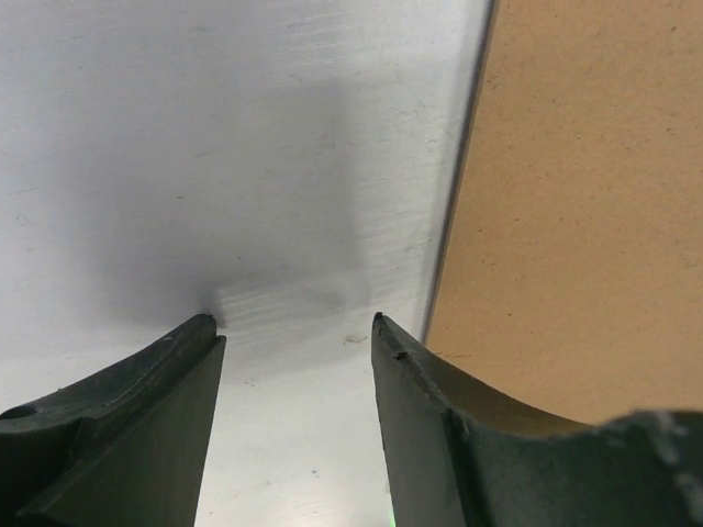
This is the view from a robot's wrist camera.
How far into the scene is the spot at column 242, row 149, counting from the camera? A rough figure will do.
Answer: 11 cm
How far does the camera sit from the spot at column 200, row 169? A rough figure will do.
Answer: 11 cm
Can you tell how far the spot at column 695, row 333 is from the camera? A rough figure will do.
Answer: 22 cm
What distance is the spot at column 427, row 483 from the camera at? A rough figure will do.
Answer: 7 cm
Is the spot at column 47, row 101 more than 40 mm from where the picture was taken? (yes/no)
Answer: yes
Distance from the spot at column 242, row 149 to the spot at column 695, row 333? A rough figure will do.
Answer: 21 cm
